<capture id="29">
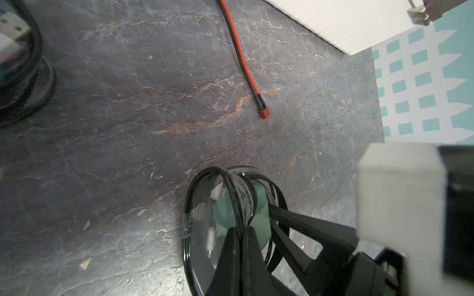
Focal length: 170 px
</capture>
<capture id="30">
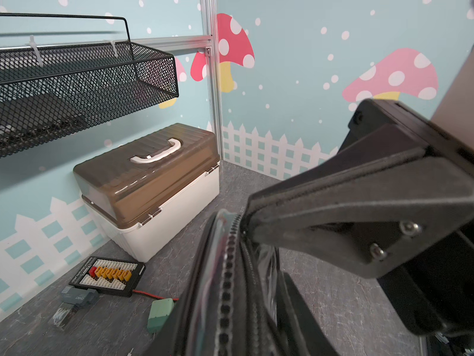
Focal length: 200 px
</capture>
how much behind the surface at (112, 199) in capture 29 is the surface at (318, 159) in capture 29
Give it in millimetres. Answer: 160
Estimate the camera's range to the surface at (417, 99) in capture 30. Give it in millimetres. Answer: 471
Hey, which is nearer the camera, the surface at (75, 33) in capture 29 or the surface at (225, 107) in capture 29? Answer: surface at (75, 33) in capture 29
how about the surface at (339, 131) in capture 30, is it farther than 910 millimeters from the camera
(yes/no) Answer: no
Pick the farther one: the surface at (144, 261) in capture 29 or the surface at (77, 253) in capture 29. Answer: surface at (144, 261) in capture 29
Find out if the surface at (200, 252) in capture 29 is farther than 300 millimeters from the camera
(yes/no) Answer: no
